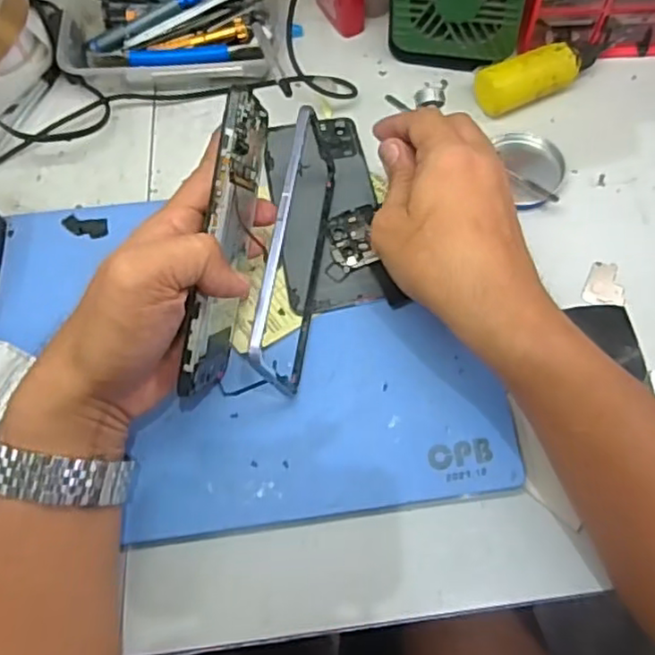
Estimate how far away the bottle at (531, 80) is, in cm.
50.4
